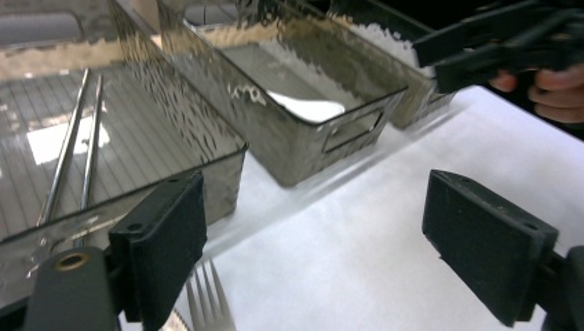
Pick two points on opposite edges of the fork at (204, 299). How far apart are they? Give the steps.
Physical span ~ 2.2 cm
Opposite edges: (189, 304), (223, 294)
Span in pixels = sqrt((223 - 189)**2 + (304 - 294)**2) = 35 px
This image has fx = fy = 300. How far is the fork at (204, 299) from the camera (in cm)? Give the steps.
Distance from the camera = focal length * physical span / span in pixels = 300 * 2.2 / 35 = 18.9 cm
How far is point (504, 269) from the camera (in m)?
0.07
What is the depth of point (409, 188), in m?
0.32
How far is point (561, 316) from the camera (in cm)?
5.8
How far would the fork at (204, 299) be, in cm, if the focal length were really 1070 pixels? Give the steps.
Distance from the camera = focal length * physical span / span in pixels = 1070 * 2.2 / 35 = 67.3 cm
